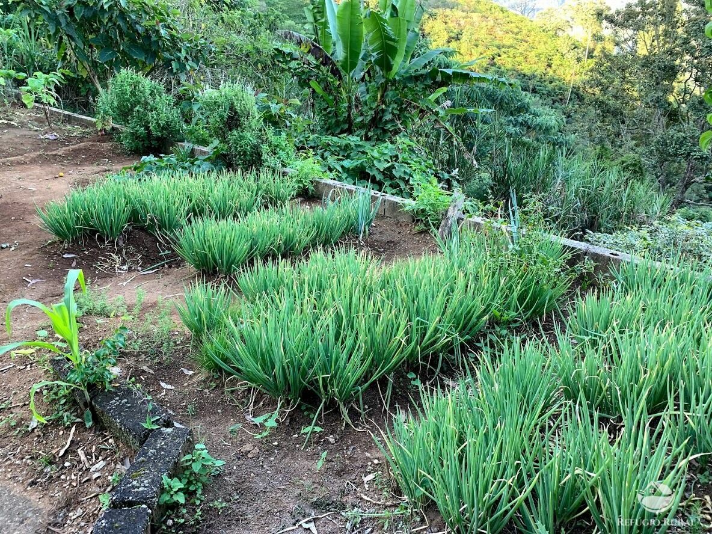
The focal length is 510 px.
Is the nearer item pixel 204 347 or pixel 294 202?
pixel 204 347

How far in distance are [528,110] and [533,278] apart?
37.6 feet

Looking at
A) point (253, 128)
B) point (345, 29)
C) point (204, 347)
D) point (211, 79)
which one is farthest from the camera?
point (211, 79)

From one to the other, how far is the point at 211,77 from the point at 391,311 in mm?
8176

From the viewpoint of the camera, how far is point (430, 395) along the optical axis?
2.52m

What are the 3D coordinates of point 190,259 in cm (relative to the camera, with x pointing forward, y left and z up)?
(364, 118, 5)

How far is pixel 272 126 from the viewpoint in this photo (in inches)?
270

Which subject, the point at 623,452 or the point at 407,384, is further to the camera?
the point at 407,384

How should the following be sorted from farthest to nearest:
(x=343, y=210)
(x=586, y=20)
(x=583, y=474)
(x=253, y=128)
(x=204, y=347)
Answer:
(x=586, y=20) → (x=253, y=128) → (x=343, y=210) → (x=204, y=347) → (x=583, y=474)

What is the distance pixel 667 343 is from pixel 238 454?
6.06 feet

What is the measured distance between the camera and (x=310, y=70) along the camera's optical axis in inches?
311

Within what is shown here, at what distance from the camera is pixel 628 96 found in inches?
827

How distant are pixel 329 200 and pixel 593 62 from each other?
26254 mm

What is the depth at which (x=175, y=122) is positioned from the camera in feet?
21.5

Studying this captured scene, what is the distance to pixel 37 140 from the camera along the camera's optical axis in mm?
7180

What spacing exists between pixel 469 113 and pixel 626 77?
15.2 m

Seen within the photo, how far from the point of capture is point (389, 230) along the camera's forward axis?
504 cm

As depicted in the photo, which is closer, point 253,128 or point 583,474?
point 583,474

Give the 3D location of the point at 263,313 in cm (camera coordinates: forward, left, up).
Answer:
(249, 45, -22)

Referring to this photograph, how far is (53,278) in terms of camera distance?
11.9 ft

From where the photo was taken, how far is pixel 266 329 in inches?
94.6

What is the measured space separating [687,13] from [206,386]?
2364cm

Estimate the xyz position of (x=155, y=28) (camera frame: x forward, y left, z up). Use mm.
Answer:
(7340, 2882, 3426)
